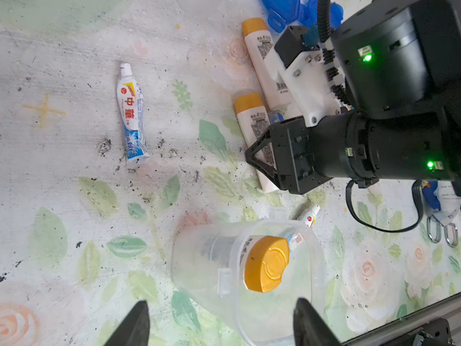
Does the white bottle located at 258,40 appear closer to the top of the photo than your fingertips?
Yes.

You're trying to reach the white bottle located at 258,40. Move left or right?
For the white bottle located at 258,40, it's right.

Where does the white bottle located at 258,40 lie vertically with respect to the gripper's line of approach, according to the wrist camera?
Estimate: 0.065 metres up.

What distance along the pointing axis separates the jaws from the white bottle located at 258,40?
It's 0.331 metres.

